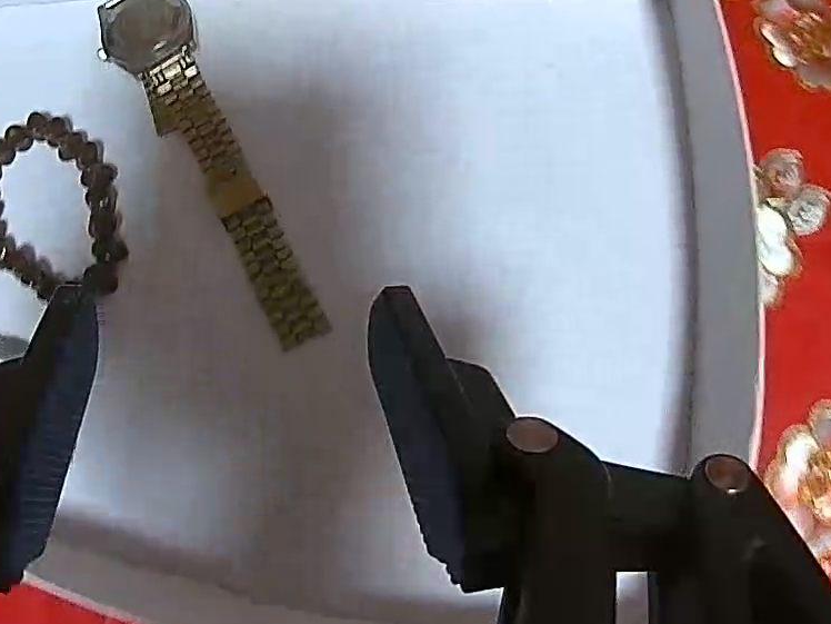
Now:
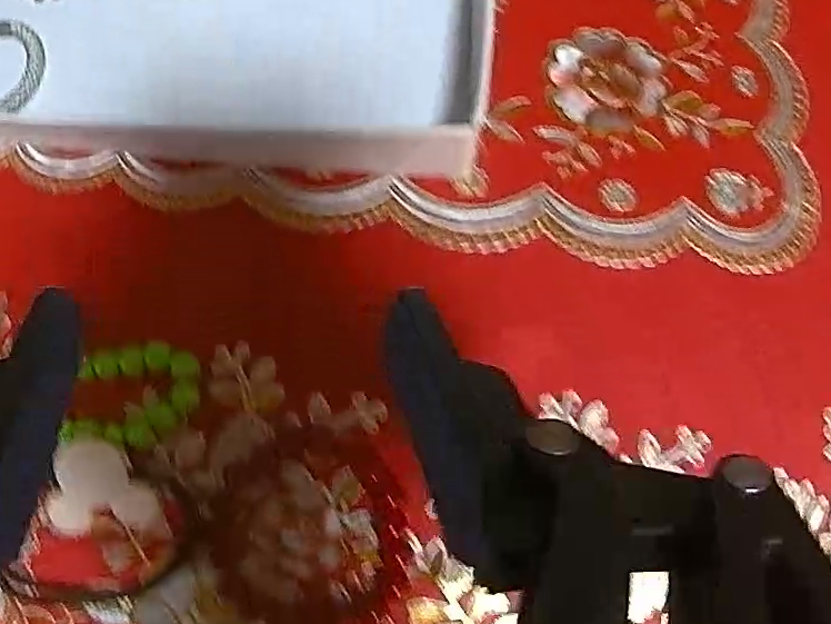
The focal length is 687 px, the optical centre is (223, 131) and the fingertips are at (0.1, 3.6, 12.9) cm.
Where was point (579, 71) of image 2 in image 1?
[807, 474]
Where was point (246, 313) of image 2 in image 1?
out of view
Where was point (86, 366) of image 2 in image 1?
out of view
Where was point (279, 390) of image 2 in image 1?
out of view
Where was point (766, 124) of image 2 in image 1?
out of view
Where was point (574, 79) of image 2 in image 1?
[800, 489]
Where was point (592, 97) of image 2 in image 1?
[815, 512]
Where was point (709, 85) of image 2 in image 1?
out of view
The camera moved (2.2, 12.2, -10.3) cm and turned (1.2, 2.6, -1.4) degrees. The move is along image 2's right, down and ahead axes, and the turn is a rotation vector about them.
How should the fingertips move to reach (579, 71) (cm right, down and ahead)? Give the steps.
Match in image 1: (807, 474)
Lens distortion: too large to triangulate
Estimated depth ≈ 22.5 cm
Right of the camera ≈ 12.9 cm
Down from the camera ≈ -2.2 cm
Offset = (right, down, depth) − fingertips = (12.9, -2.2, 22.5) − (0.1, 3.6, 12.9) = (12.8, -5.8, 9.6) cm
Would closing now pinch that exact spot? no
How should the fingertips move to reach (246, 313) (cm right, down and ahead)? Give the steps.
Match in image 1: out of view, so can't triangulate
Estimated depth ≈ 21.7 cm
Right of the camera ≈ 0.7 cm
Down from the camera ≈ 5.9 cm
Offset = (right, down, depth) − fingertips = (0.7, 5.9, 21.7) − (0.1, 3.6, 12.9) = (0.6, 2.3, 8.8) cm
Would closing now pinch that exact spot? no
